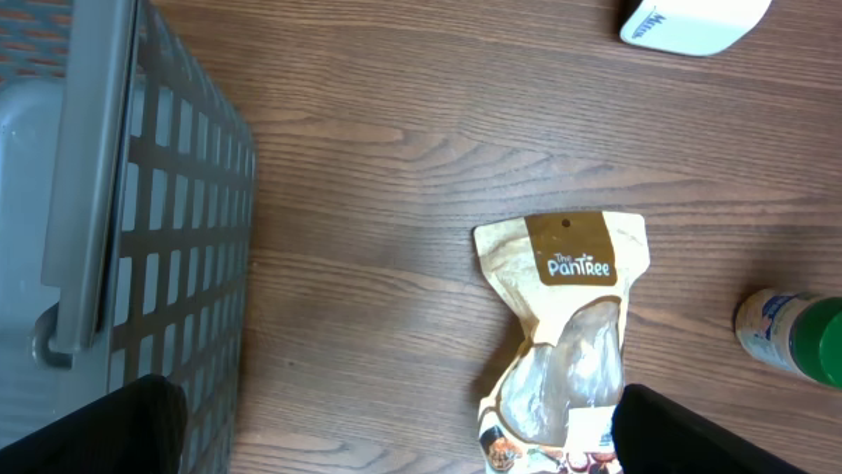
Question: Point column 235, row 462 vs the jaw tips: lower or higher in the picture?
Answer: Point column 235, row 462 is lower in the picture.

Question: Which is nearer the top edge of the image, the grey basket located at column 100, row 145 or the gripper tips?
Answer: The grey basket located at column 100, row 145 is nearer the top of the image than the gripper tips.

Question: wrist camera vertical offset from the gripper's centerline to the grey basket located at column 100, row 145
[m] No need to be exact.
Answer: Moving 0.04 m up aligns it.

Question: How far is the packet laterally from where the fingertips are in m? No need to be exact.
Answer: 0.14 m right or so.

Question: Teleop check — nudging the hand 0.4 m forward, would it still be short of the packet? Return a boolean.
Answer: False

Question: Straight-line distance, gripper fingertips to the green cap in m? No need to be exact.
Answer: Around 0.38 m to the green cap.

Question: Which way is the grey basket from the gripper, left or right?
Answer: Hmm, left.

